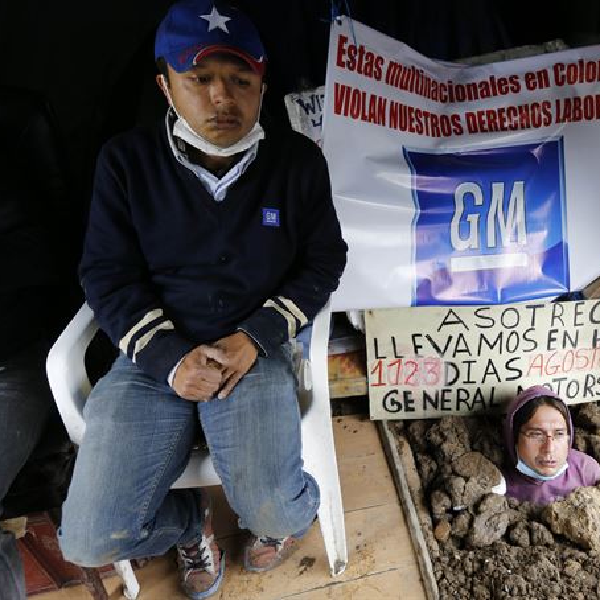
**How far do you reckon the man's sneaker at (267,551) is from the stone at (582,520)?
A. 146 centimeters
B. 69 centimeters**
B

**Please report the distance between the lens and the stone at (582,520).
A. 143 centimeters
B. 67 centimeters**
A

